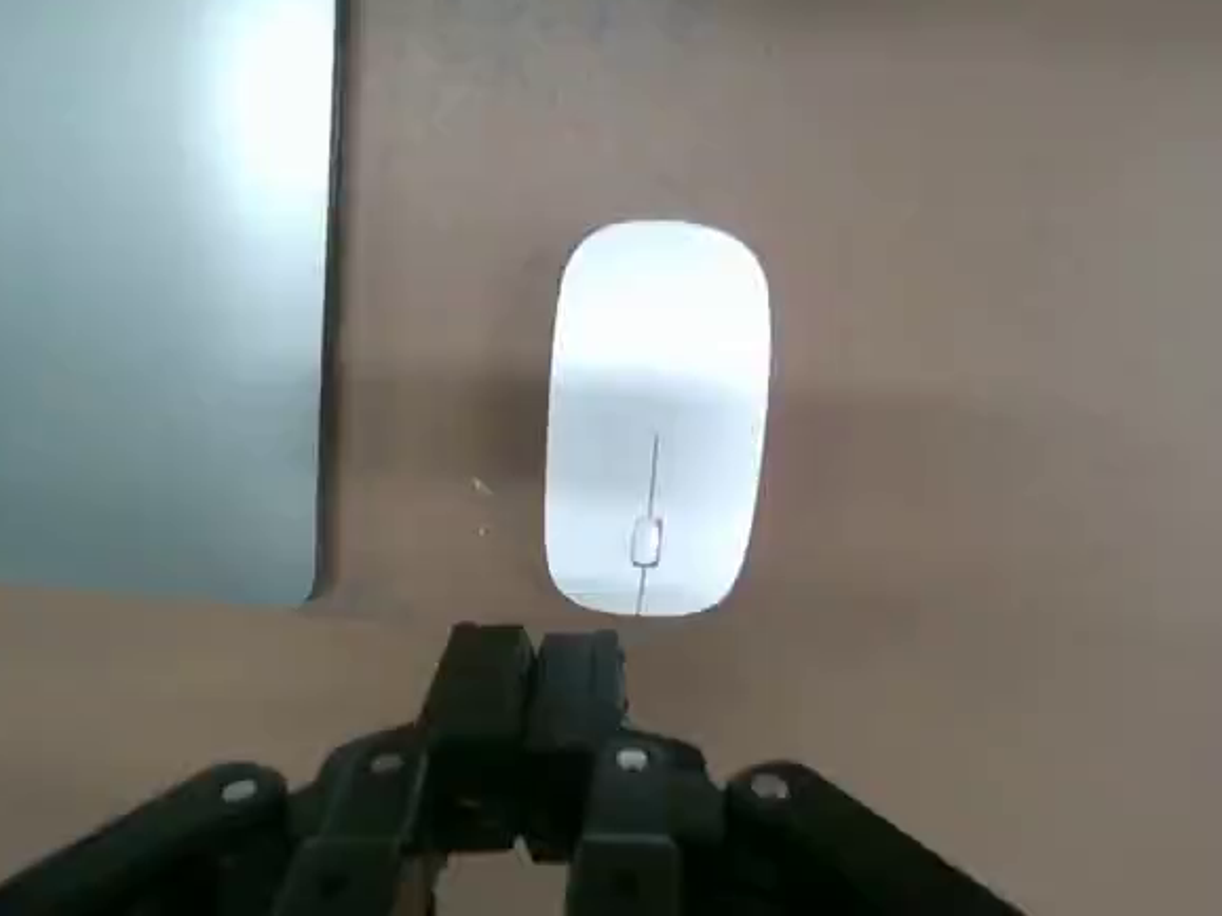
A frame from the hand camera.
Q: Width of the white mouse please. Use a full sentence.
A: The width across the white mouse works out to 5.9 cm.
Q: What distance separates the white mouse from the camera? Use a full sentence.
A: Looking through the camera, the white mouse is about 22.1 cm away.
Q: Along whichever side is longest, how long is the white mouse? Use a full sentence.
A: The object referred to as the white mouse is roughly 11.1 cm long.
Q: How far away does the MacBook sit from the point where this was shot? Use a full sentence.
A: The distance between the lens and the MacBook is 21.9 cm.
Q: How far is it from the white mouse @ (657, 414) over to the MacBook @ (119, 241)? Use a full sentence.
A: A string stretched from the white mouse to the MacBook would measure 15.3 cm.
